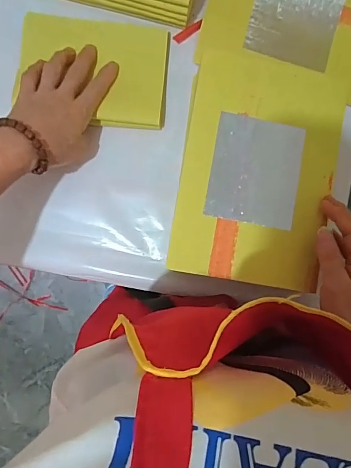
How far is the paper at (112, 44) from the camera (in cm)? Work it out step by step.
Endpoints: (19, 61), (166, 79)
Actual size ≈ 16.6 cm
Size in the image = √((166 - 19)² + (79 - 61)²) = 148 px
Focal length ≈ 370 px
Depth = focal length · actual size / size in the image = 370 · 16.6 / 148 = 41.5 cm
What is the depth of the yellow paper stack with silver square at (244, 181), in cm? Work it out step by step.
Endpoints: (273, 59), (236, 280)
Actual size ≈ 23.0 cm
Size in the image = √((273 - 236)² + (280 - 59)²) = 224 px
Depth = focal length · actual size / size in the image = 370 · 23.0 / 224 = 38.0 cm
